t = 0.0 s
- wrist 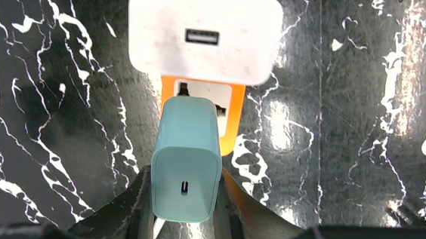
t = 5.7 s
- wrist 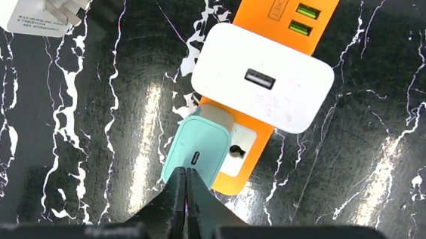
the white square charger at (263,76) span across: 3.1 centimetres
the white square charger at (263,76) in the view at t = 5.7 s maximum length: 5.4 centimetres
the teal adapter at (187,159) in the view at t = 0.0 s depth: 11.1 centimetres
